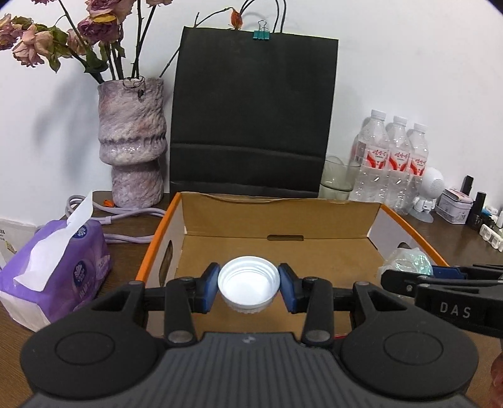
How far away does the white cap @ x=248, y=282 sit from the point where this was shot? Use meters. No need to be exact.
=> 0.13 meters.
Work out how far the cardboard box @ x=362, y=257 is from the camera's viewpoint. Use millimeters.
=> 329 millimeters.
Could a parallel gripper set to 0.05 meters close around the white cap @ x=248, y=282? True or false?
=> True.
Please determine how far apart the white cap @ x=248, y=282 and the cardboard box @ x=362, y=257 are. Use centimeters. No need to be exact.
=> 26 centimeters.
